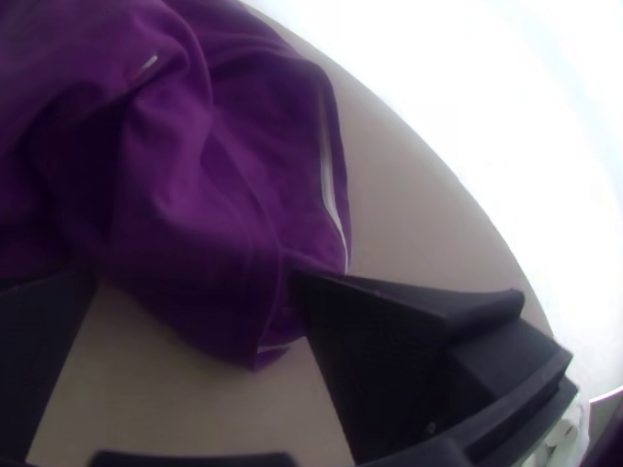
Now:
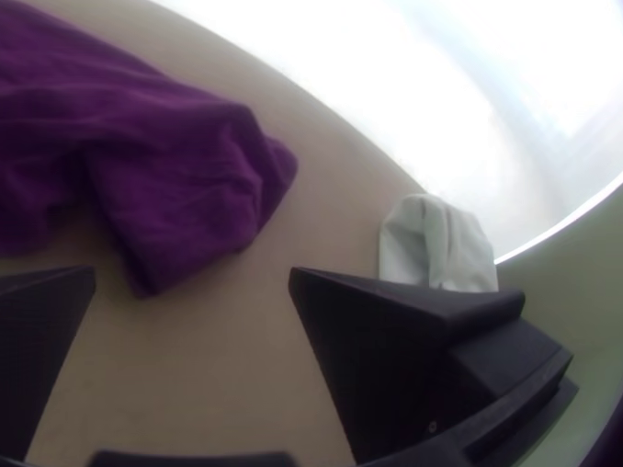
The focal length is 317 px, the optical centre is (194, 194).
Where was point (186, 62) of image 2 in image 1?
[444, 246]
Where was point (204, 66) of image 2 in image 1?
[459, 252]
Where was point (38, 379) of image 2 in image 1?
on the gripper
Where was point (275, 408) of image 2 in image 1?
out of view
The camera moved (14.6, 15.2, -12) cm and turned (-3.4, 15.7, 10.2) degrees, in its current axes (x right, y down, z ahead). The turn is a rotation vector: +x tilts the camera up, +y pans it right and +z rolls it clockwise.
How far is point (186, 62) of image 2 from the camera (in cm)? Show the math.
Match in image 1: (444, 246)
Lens distortion: too large to triangulate
Estimated depth ~ 34.9 cm
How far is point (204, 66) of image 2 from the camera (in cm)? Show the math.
Match in image 1: (459, 252)
Lens distortion: too large to triangulate
Estimated depth ~ 35.4 cm
